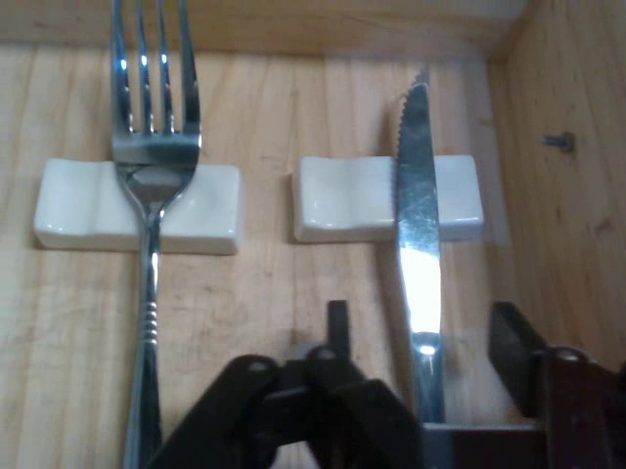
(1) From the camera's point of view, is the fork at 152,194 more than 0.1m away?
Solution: Yes.
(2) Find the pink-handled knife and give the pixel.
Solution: There isn't a pink-handled knife in this view.
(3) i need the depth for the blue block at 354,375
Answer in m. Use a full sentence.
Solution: I can't see the blue block here.
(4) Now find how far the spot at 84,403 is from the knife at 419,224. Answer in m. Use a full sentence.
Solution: Between the knife at 419,224 and the spot at 84,403, the distance is 0.141m.
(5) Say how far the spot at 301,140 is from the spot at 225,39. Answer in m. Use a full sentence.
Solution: Going straight from the spot at 301,140 to the spot at 225,39 covers 0.058m.
